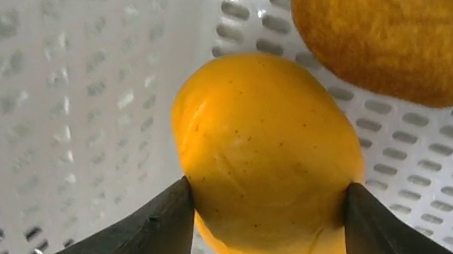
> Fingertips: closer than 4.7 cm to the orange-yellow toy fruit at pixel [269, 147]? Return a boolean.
true
